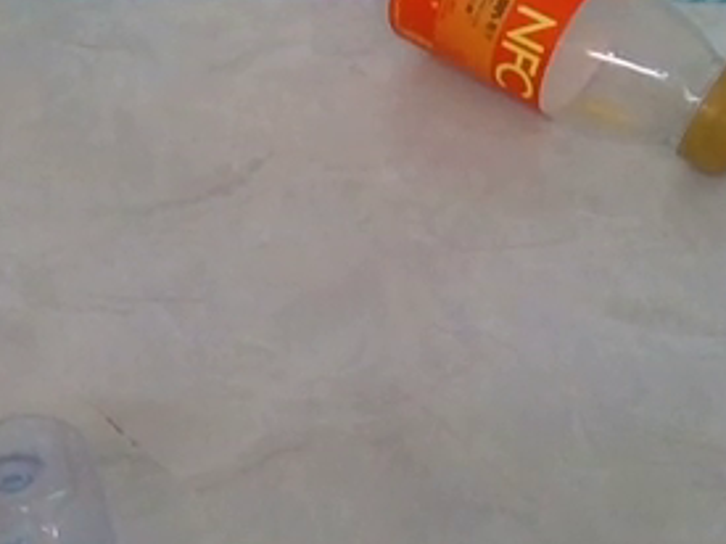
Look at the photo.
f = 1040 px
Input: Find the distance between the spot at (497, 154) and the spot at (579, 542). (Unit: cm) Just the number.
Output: 17.5
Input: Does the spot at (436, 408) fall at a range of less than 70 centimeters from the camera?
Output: yes
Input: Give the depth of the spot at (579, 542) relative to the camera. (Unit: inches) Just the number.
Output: 12.6
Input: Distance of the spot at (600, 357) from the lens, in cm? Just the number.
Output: 36.5
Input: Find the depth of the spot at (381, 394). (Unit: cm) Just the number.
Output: 36.0
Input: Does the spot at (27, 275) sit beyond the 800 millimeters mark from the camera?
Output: no
